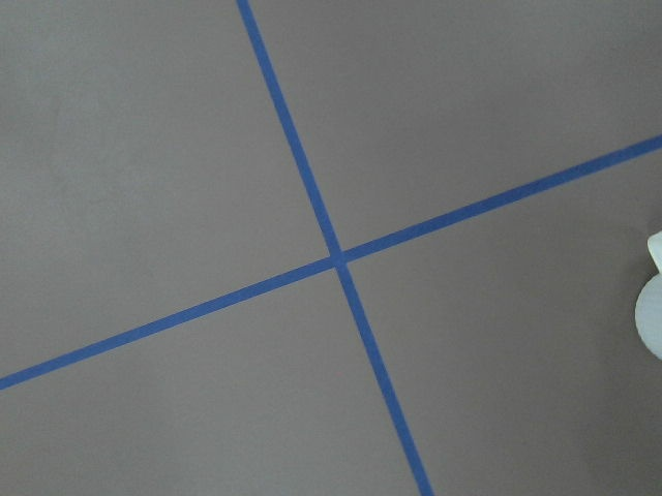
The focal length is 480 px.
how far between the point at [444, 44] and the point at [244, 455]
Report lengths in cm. approx 37.3 cm
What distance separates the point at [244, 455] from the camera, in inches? Looks like 15.7 in.
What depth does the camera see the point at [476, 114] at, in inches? 15.0 in, roughly.
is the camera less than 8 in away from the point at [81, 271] No.
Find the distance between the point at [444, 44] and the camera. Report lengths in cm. Close to 38.7 cm.
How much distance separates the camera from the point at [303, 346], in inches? That's 15.6 in.
